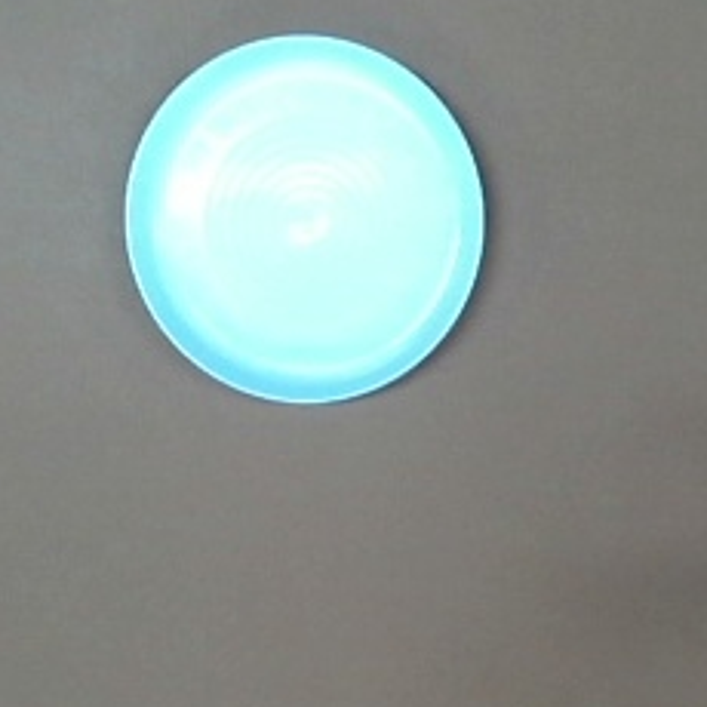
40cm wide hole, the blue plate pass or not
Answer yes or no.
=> yes
